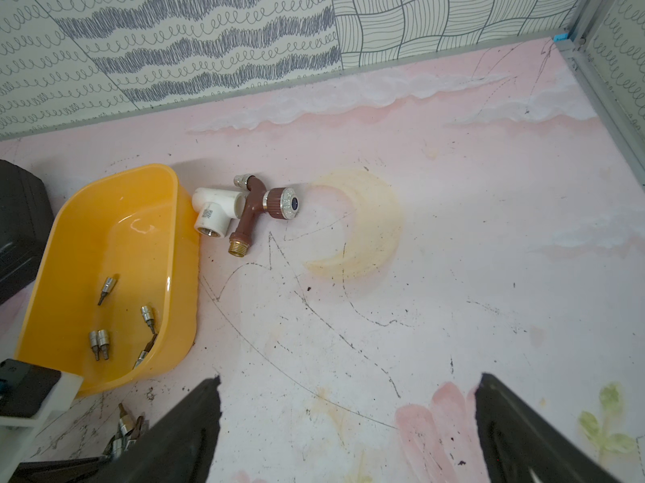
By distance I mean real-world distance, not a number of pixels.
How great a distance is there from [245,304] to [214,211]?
0.116 m

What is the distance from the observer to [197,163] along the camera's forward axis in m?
0.447

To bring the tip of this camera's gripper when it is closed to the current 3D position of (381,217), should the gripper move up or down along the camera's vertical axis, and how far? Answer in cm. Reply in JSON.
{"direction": "up", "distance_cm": 7.7}

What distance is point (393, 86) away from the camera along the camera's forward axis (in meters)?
0.422

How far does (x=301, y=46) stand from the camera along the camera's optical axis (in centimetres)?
45.5

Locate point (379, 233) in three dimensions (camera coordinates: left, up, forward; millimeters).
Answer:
(-72, 10, 329)

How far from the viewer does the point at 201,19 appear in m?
0.423

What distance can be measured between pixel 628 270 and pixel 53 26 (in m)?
0.815

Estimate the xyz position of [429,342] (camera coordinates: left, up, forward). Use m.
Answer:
(-0.110, -0.096, 0.270)

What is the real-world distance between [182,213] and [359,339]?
0.249 meters

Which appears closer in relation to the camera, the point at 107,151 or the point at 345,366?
the point at 345,366

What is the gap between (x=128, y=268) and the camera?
0.389m

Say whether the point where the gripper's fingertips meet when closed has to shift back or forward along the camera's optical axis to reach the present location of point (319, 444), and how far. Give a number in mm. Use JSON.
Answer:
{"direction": "forward", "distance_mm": 164}

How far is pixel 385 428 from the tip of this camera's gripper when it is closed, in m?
0.200

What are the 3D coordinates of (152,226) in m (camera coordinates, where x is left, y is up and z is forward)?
(0.240, 0.020, 0.408)

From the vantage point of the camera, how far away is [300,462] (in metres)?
0.259

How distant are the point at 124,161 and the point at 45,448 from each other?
37.5 cm

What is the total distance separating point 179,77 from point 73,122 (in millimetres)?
261

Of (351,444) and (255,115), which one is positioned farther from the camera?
(255,115)

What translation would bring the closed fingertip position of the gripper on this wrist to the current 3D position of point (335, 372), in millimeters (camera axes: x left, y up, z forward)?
(-6, -76, 185)

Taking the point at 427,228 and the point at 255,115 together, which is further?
the point at 255,115

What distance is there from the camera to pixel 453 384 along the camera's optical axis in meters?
0.252

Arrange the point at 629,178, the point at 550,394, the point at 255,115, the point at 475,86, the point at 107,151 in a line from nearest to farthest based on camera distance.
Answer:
1. the point at 550,394
2. the point at 629,178
3. the point at 475,86
4. the point at 255,115
5. the point at 107,151

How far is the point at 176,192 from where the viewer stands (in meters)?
0.336

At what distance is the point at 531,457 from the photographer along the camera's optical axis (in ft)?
0.213

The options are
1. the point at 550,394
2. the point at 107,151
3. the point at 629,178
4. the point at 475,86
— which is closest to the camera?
the point at 550,394

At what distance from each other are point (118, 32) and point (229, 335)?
0.474 m
